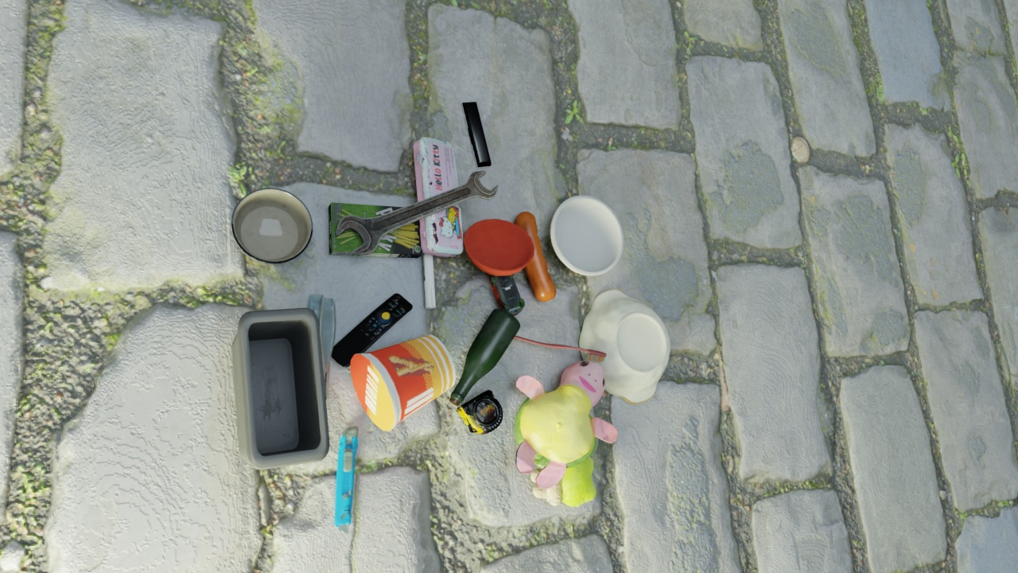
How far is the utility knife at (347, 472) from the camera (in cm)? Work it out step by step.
Opposite edges: (349, 428), (342, 529)
Actual size across the view ≈ 15.4 cm
Size in pixels = √((349 − 342)² + (529 − 428)²) = 101 px
Focal length ≈ 730 px
Distance from the camera = focal length × actual size ÷ size in pixels = 730 × 15.4 ÷ 101 = 111.3 cm
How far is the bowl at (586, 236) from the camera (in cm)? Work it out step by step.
Opposite edges: (586, 195), (586, 276)
Actual size across the view ≈ 14.8 cm
Size in pixels = 276 − 195 = 81 px
Distance from the camera = focal length × actual size ÷ size in pixels = 730 × 14.8 ÷ 81 = 133.4 cm
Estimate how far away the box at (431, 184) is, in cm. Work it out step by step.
Opposite edges: (433, 138), (443, 256)
Actual size across the view ≈ 19.9 cm
Size in pixels = √((443 − 433)² + (256 − 138)²) = 118 px
Distance from the camera = focal length × actual size ÷ size in pixels = 730 × 19.9 ÷ 118 = 123.1 cm
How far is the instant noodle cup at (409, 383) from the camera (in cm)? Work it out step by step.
Opposite edges: (357, 396), (454, 369)
Actual size across the view ≈ 15.6 cm
Size in pixels = √((454 − 357)² + (396 − 369)²) = 101 px
Distance from the camera = focal length × actual size ÷ size in pixels = 730 × 15.6 ÷ 101 = 112.8 cm
